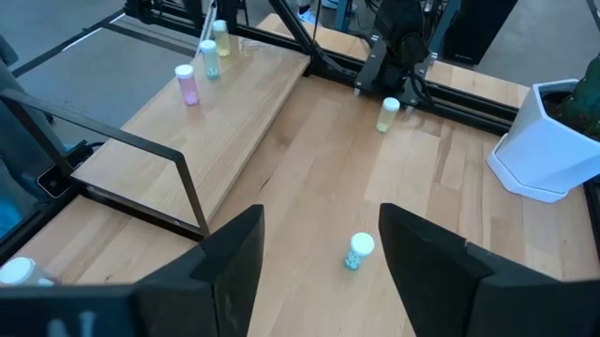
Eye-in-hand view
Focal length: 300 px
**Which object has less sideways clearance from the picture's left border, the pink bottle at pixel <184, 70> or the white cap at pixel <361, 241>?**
the pink bottle

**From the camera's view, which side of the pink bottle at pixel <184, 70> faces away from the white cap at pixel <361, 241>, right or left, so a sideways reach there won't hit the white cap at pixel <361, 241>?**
left

